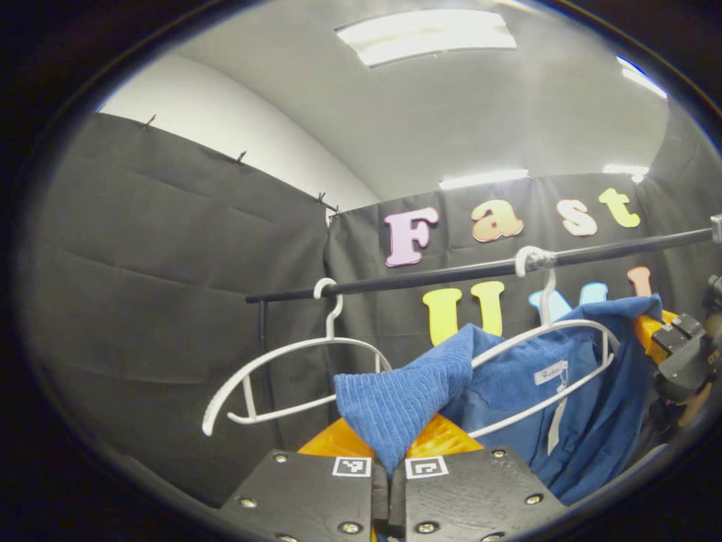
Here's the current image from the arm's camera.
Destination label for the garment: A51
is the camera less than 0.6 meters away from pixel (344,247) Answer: No.
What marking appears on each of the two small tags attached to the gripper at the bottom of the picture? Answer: Each tag bears a black and white square fiducial-style pattern.
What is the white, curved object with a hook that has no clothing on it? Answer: An empty clothes hanger
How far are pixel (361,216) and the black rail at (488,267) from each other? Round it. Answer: 1.15 meters.
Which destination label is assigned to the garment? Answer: A51
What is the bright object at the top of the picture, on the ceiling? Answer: A ceiling light
